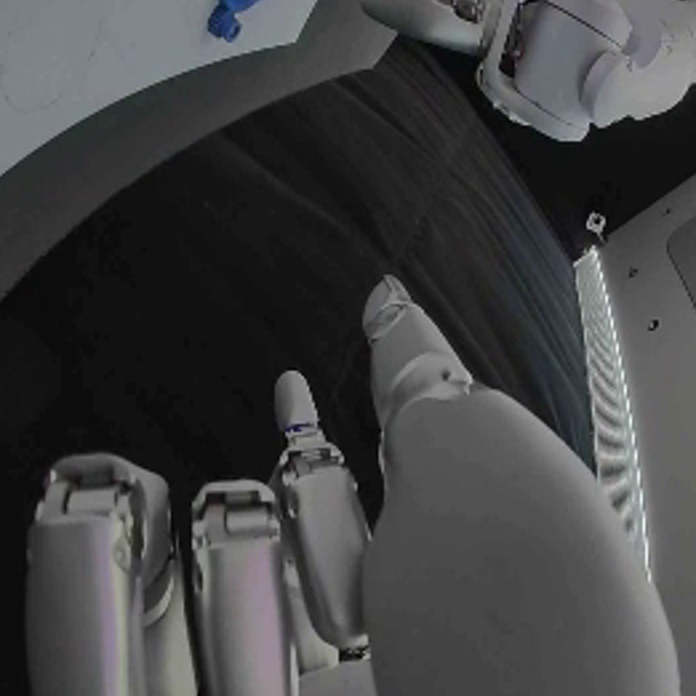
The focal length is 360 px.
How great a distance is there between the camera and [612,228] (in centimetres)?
237.8

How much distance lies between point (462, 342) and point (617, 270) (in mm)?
1965

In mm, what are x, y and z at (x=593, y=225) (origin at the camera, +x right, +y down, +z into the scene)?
(1913, -888, 2434)

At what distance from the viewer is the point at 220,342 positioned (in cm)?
59.4

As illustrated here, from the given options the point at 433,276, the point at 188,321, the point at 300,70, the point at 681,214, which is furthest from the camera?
the point at 681,214

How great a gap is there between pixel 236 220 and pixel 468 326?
28.52 inches

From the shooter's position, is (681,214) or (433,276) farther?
(681,214)

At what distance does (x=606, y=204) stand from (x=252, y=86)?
9.625ft

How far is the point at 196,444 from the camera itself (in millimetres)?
502

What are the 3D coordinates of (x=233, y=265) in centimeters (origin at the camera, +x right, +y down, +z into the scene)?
(-21.8, -13.1, 67.3)

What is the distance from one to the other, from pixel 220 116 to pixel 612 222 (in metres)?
3.047

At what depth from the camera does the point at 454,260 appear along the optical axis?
1.212m

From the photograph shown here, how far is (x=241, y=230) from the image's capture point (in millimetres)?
715

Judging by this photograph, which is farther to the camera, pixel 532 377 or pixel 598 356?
pixel 598 356

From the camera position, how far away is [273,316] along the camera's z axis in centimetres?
68.0

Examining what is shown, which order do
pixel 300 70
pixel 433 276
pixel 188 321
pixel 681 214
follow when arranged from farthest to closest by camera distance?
pixel 681 214, pixel 433 276, pixel 188 321, pixel 300 70

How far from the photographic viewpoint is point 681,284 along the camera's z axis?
153.7 cm

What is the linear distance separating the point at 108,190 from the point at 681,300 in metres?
2.398

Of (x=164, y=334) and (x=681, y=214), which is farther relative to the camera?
(x=681, y=214)

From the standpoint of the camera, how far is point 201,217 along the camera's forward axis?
67.0cm

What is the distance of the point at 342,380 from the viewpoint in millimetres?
712

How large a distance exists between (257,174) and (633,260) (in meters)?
2.499

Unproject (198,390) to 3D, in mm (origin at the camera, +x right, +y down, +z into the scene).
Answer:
(-236, 46, 541)
